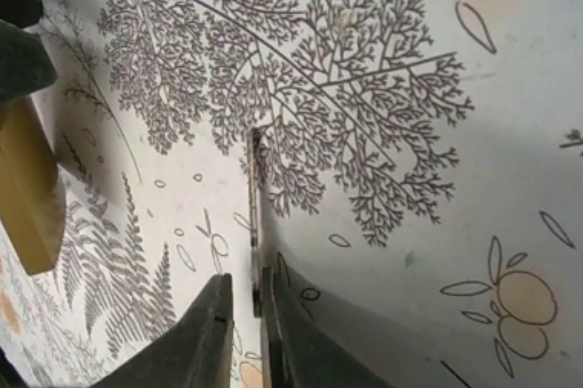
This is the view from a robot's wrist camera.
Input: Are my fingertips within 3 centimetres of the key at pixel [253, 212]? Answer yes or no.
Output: yes
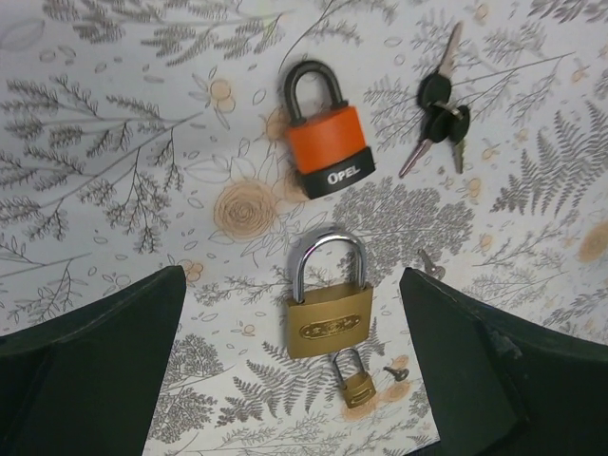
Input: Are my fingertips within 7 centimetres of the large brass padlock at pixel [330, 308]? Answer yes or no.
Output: no
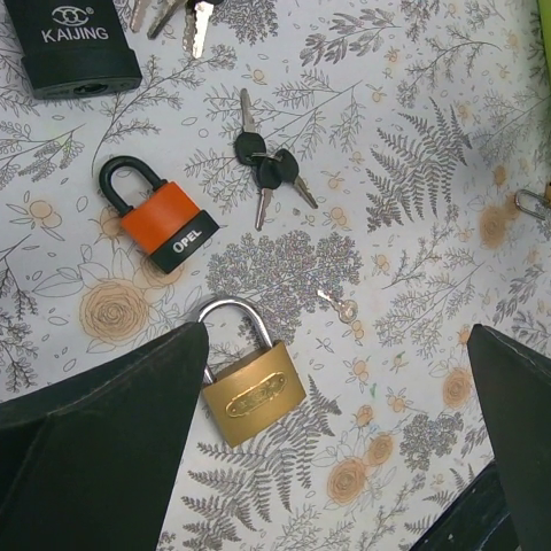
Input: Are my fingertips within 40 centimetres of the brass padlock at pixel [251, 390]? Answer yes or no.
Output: yes
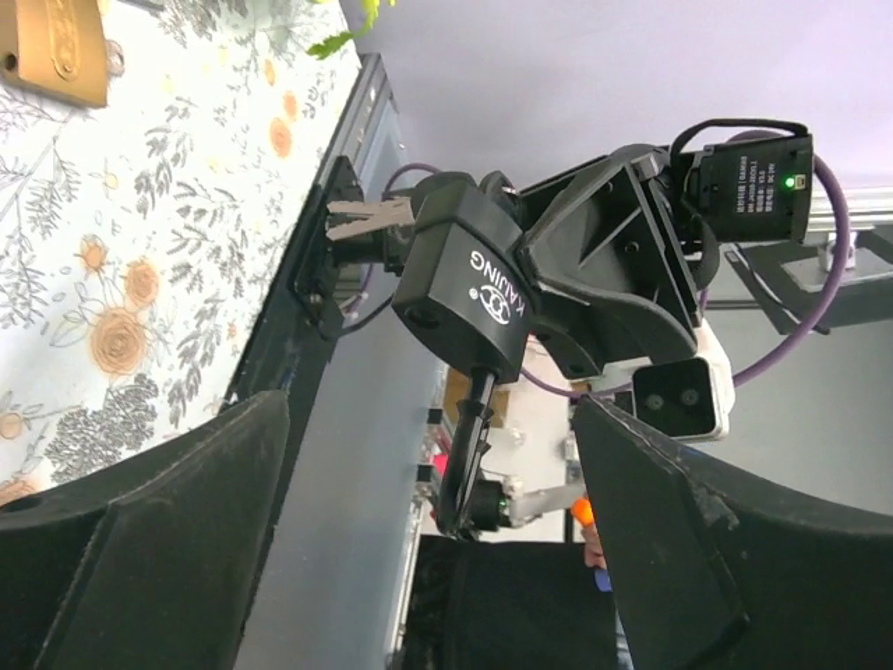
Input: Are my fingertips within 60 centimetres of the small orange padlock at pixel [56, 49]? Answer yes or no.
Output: yes
